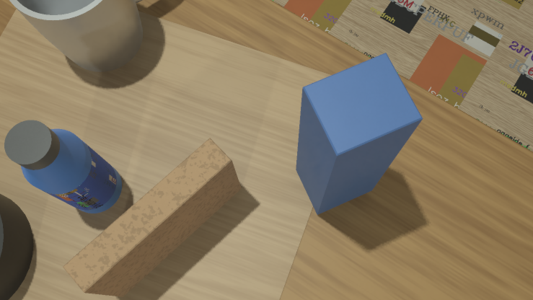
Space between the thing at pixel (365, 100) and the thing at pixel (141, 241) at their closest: 50 mm
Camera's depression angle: 72 degrees
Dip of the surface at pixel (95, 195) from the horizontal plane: 90 degrees
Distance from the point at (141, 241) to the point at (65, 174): 69 mm
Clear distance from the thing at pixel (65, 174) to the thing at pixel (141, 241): 42 mm
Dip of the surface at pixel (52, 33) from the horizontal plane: 88 degrees
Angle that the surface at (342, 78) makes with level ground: 0 degrees
